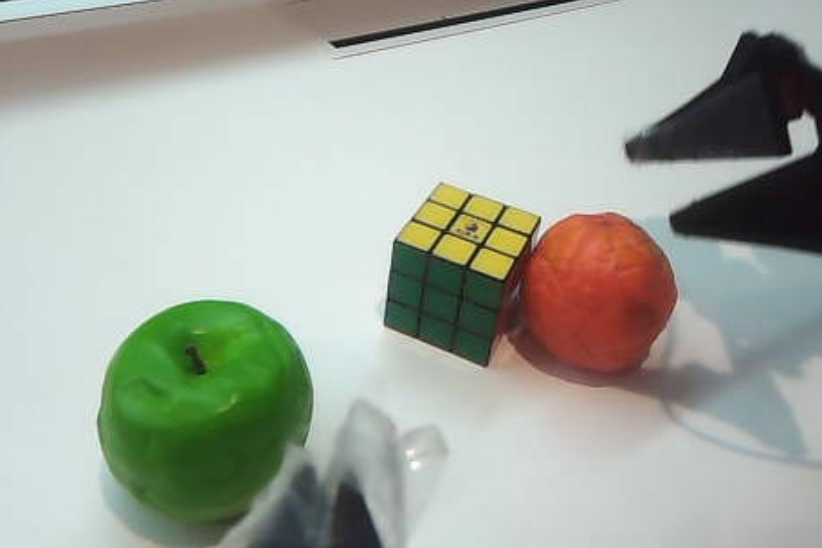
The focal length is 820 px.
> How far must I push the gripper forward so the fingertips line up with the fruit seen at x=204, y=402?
14.6 centimeters
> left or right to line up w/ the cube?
Right
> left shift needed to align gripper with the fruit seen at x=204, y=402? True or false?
True
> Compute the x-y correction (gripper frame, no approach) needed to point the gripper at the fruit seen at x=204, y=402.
6.1 centimeters left, 12.8 centimeters down
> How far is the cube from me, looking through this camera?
38.2 centimeters
